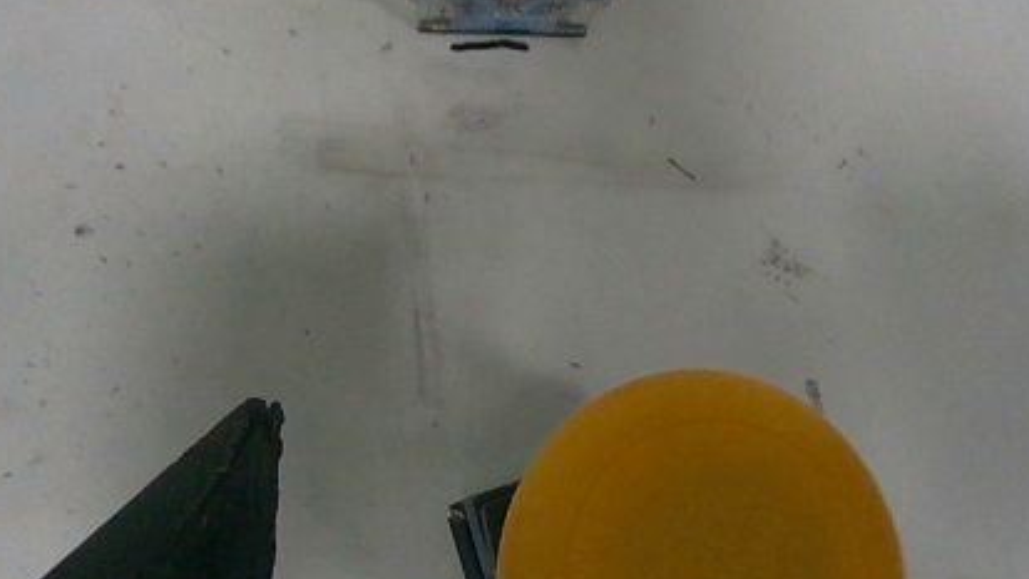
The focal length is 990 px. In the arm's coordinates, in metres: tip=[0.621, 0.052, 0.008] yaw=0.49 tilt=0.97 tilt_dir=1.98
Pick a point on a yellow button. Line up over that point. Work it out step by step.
Yellow button: at (707, 570)
Spot straight below the gripper: (643, 402)
Offset right in the picture ≈ 0.004 m
Offset up in the picture ≈ -0.017 m
Picture right, in the arm's axes = (cos(yaw), sin(yaw)) = (cos(0.49), sin(0.49)) = (0.882, 0.471)
Picture up, in the arm's axes = (-sin(yaw), cos(yaw)) = (-0.471, 0.882)
Move = offset right * picture right + offset up * picture up = 0.004 * (0.882, 0.471) + (-0.017) * (-0.471, 0.882) = (0.012, -0.013) m
New position = tip + move = (0.621, 0.052) + (0.012, -0.013) = (0.633, 0.039) m
Distance to move = sqrt(0.012^2 + (-0.013)^2) = 0.018 m
Lined up before the move (within 0.02 m)? 0.018 < 0.02, so yes
